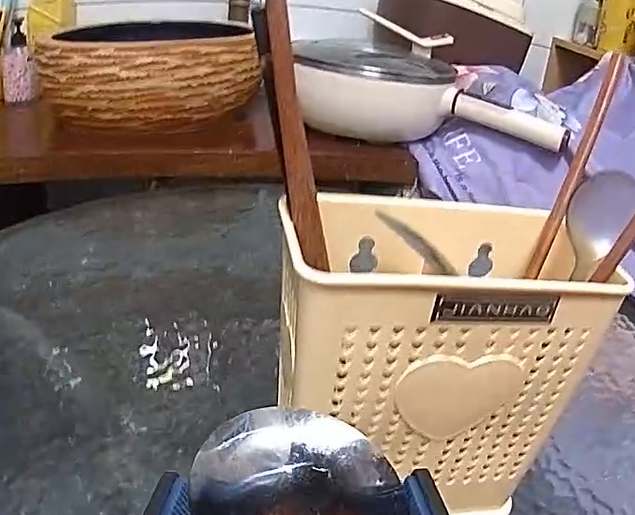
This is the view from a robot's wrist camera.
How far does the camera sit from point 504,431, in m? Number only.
0.251
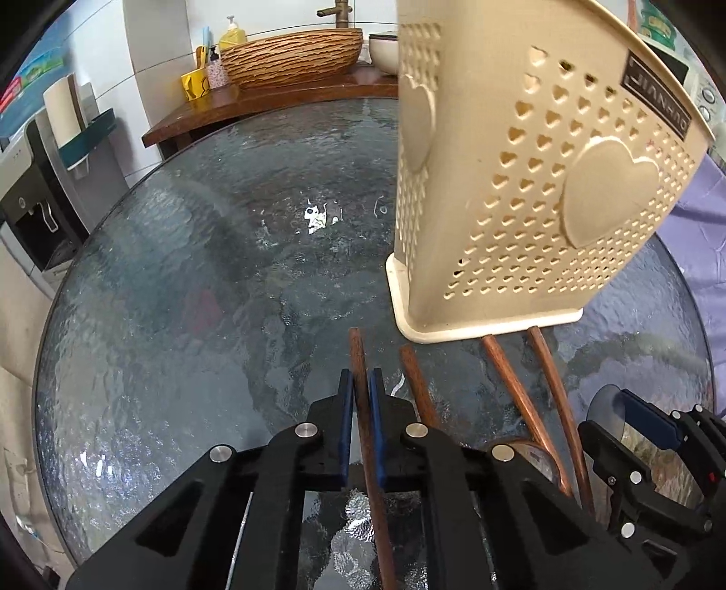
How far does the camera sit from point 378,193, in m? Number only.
0.218
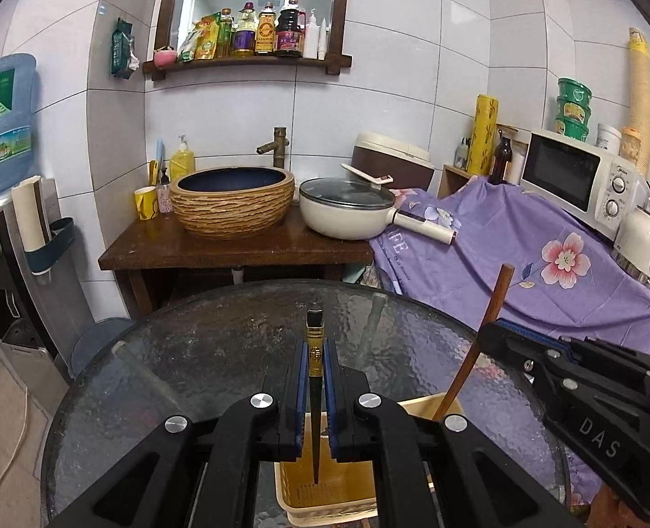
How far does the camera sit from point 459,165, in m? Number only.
1.113
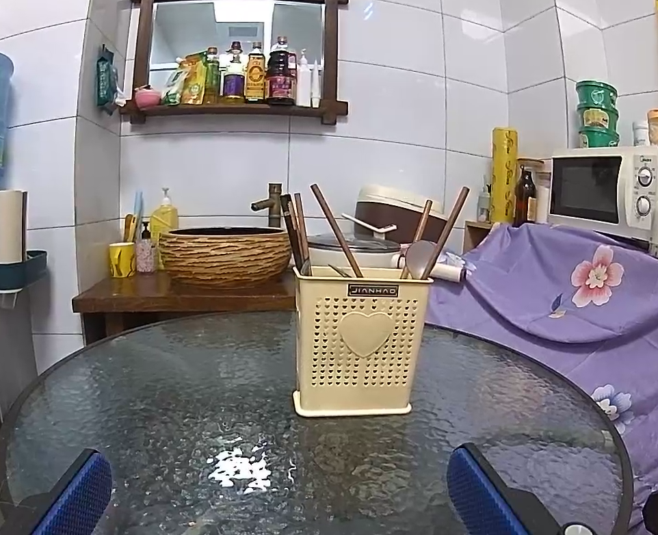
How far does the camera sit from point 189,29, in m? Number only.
1.306
